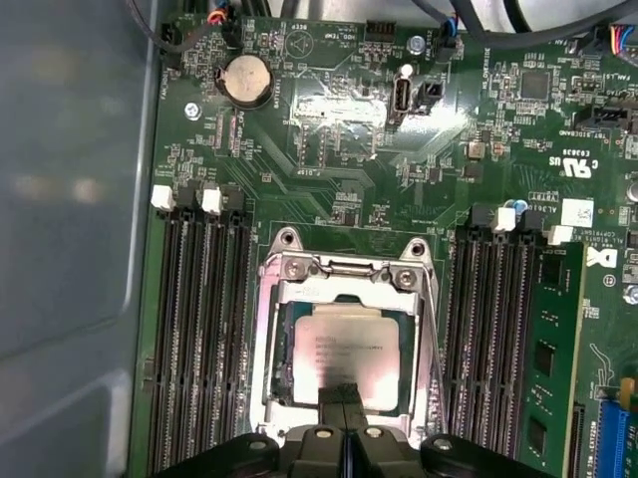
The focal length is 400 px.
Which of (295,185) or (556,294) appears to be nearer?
(556,294)

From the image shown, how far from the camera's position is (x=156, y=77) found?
0.563 ft

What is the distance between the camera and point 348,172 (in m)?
0.171

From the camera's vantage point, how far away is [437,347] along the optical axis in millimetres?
166

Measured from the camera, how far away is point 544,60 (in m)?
0.167

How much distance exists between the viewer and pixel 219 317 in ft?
0.561

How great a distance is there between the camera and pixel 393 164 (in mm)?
170

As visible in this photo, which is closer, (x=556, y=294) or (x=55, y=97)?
(x=55, y=97)

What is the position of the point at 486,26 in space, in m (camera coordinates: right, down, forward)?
(0.079, -0.100, 0.181)

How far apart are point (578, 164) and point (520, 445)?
0.396 feet

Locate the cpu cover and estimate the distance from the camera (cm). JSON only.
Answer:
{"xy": [345, 271], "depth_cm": 16.5}

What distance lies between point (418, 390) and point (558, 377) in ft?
0.175

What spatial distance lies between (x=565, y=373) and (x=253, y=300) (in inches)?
4.77

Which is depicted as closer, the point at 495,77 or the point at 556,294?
the point at 556,294

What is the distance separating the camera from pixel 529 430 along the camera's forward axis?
0.156 metres

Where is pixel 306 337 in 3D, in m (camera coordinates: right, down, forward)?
(-0.004, 0.039, 0.163)

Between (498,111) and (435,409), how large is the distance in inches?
5.14

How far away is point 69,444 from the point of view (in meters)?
0.139
